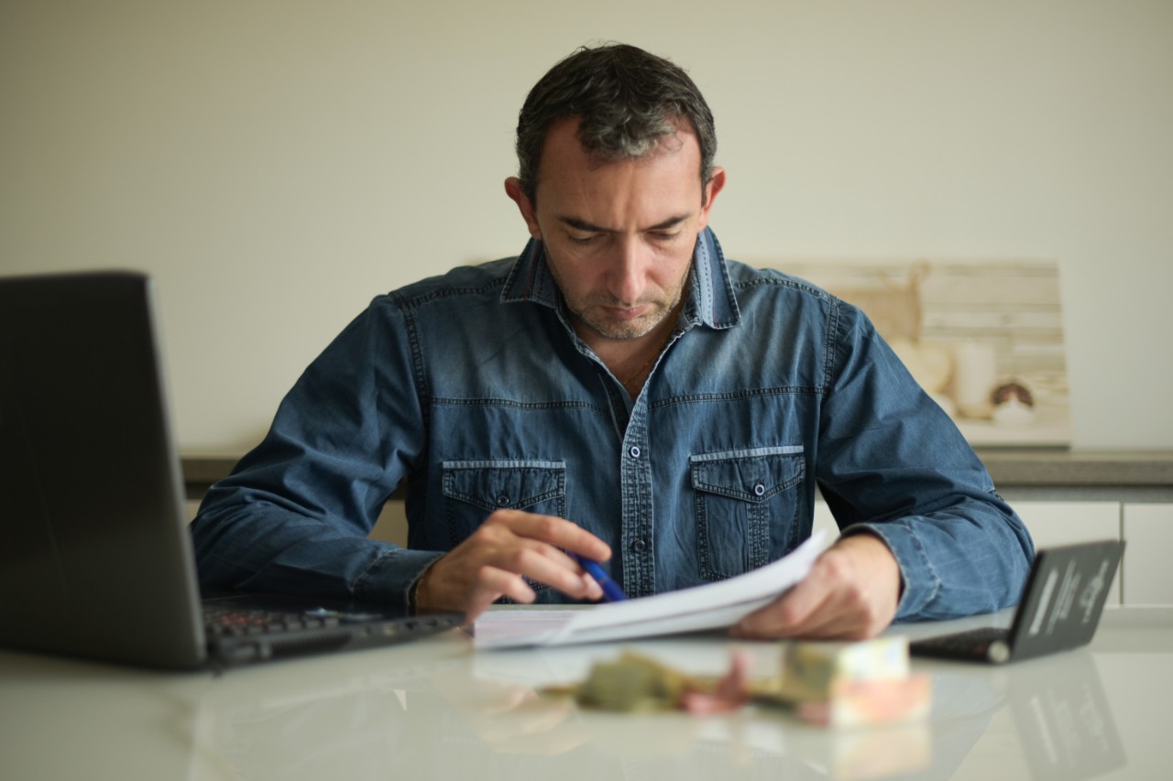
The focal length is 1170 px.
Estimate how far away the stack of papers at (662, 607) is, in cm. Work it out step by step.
Edges: (476, 647), (813, 565)
Real size: about 28.3 cm
Size in the image = sqrt((813 - 476)^2 + (647 - 565)^2) = 347 px
Distance from the camera = focal length * real size / size in the image = 1170 * 28.3 / 347 = 95.4 cm
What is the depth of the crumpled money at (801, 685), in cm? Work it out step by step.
Edges: (555, 695), (923, 675)
Real size: about 25.1 cm
Size in the image = sqrt((923 - 555)^2 + (695 - 675)^2) = 369 px
Distance from the camera = focal length * real size / size in the image = 1170 * 25.1 / 369 = 79.6 cm
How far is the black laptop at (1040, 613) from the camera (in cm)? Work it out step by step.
Edges: (910, 642), (1107, 599)
Real size: about 16.6 cm
Size in the image = sqrt((1107 - 910)^2 + (642 - 599)^2) = 202 px
Distance from the camera = focal length * real size / size in the image = 1170 * 16.6 / 202 = 96.1 cm
